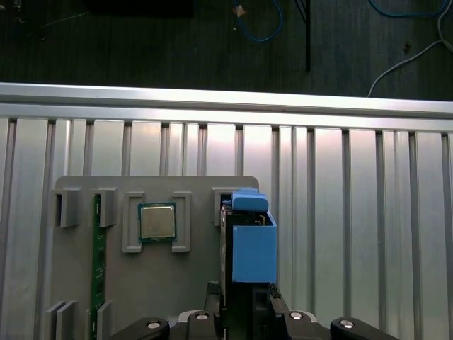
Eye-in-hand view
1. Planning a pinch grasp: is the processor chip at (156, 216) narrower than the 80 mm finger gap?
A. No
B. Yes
B.
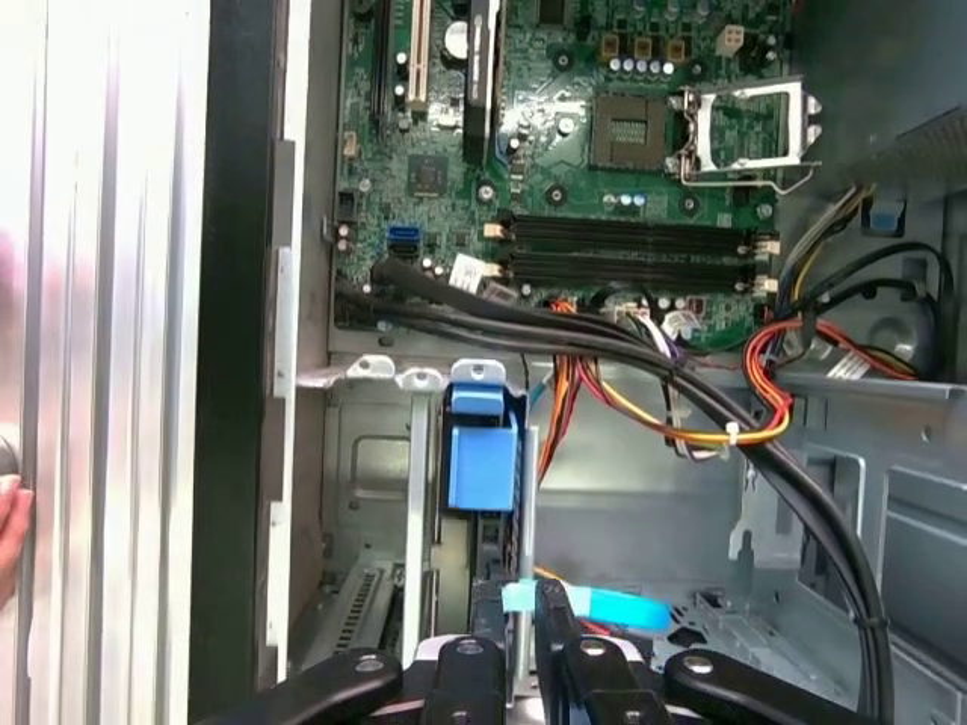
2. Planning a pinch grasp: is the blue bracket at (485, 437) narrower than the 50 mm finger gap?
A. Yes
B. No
A.
